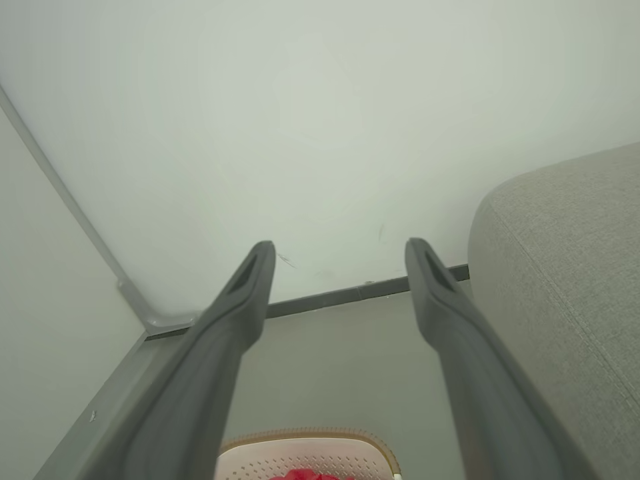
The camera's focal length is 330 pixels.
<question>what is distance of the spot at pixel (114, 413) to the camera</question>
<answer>82.7 centimetres.</answer>
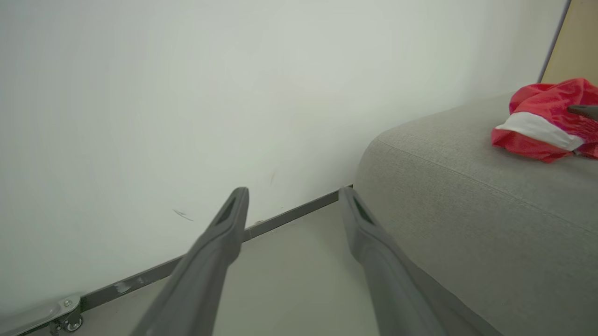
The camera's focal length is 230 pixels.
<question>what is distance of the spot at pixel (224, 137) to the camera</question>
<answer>58.1 centimetres.</answer>
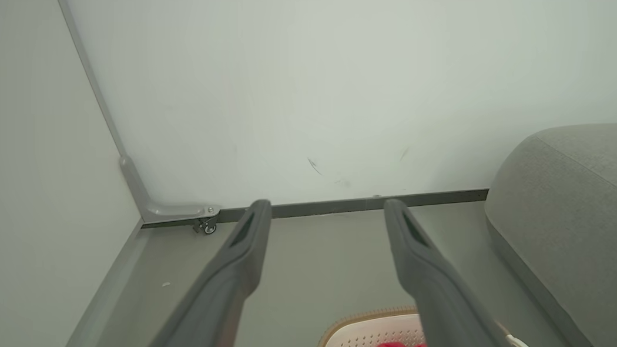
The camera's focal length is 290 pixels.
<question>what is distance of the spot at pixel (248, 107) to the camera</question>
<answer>74.0 centimetres.</answer>
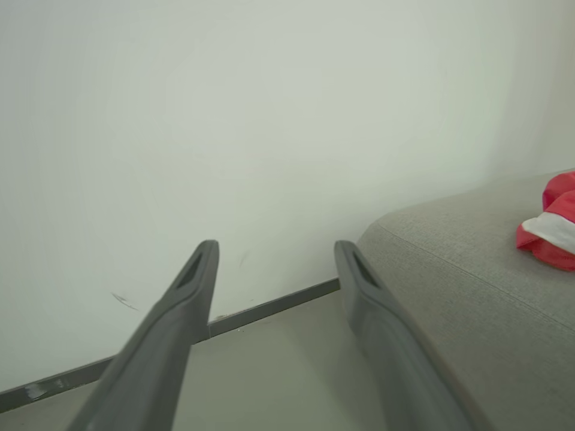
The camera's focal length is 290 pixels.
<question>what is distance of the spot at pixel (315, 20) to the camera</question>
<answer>57.1 centimetres.</answer>
